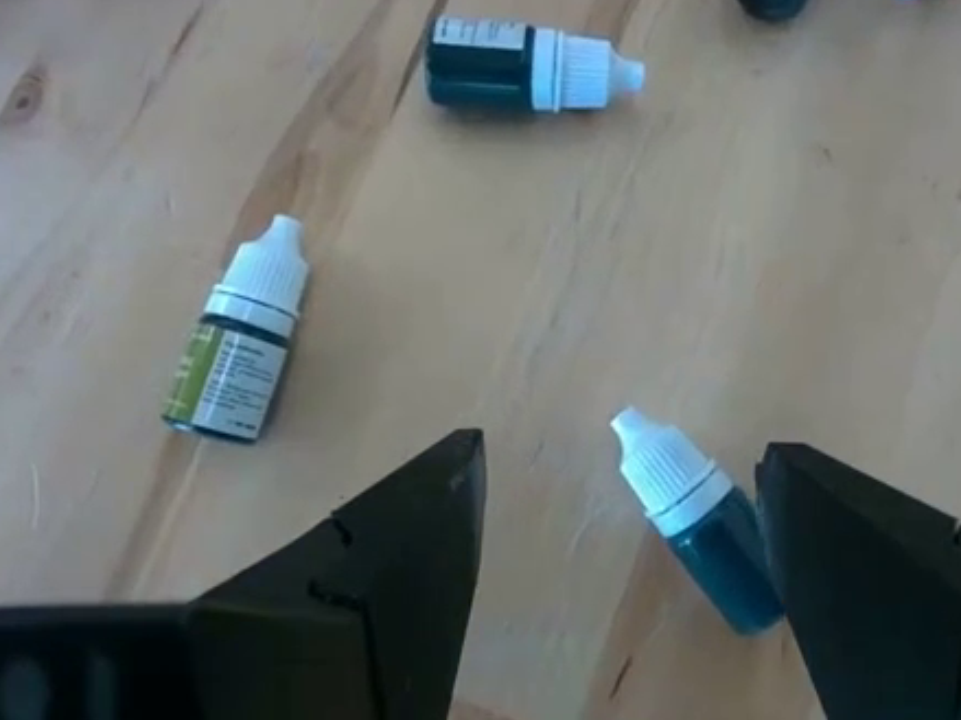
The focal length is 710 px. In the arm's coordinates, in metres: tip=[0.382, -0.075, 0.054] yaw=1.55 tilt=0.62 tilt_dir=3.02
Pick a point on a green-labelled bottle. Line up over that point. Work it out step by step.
Green-labelled bottle: at (239, 338)
Spot straight below the gripper: (594, 482)
Error right in the image ~ -0.072 m
Error up in the image ~ 0.027 m
Image right, in the arm's axes = (cos(yaw), sin(yaw)) = (cos(1.55), sin(1.55)) = (0.021, 1.000)
Image up, in the arm's axes = (-sin(yaw), cos(yaw)) = (-1.000, 0.021)
Move = error right * image right + error up * image up = -0.072 * (0.021, 1.000) + 0.027 * (-1.000, 0.021) = (-0.029, -0.071) m
New position = tip + move = (0.382, -0.075) + (-0.029, -0.071) = (0.353, -0.146) m
Distance to move = sqrt((-0.029)**2 + (-0.071)**2) = 0.077 m
Lined up already (within 0.02 m)? 0.077 >= 0.02, so no
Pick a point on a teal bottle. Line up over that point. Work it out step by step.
Teal bottle: at (697, 528)
Spot straight below the gripper: (594, 482)
Error right in the image ~ 0.017 m
Error up in the image ~ -0.010 m
Image right, in the arm's axes = (cos(yaw), sin(yaw)) = (cos(1.55), sin(1.55)) = (0.021, 1.000)
Image up, in the arm's axes = (-sin(yaw), cos(yaw)) = (-1.000, 0.021)
Move = error right * image right + error up * image up = 0.017 * (0.021, 1.000) + (-0.010) * (-1.000, 0.021) = (0.010, 0.017) m
New position = tip + move = (0.382, -0.075) + (0.010, 0.017) = (0.392, -0.058) m
Distance to move = sqrt(0.010**2 + 0.017**2) = 0.01972 m
Lined up already (within 0.02 m)? 0.01972 < 0.02, so yes
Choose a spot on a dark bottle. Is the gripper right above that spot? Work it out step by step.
Dark bottle: at (519, 64)
Spot straight below the gripper: (594, 482)
Error right in the image ~ -0.018 m
Error up in the image ~ 0.087 m
Image right, in the arm's axes = (cos(yaw), sin(yaw)) = (cos(1.55), sin(1.55)) = (0.021, 1.000)
Image up, in the arm's axes = (-sin(yaw), cos(yaw)) = (-1.000, 0.021)
Move = error right * image right + error up * image up = -0.018 * (0.021, 1.000) + 0.087 * (-1.000, 0.021) = (-0.087, -0.016) m
New position = tip + move = (0.382, -0.075) + (-0.087, -0.016) = (0.295, -0.091) m
Distance to move = sqrt((-0.087)**2 + (-0.016)**2) = 0.088 m
Lined up (within 0.02 m)? 0.088 >= 0.02, so no
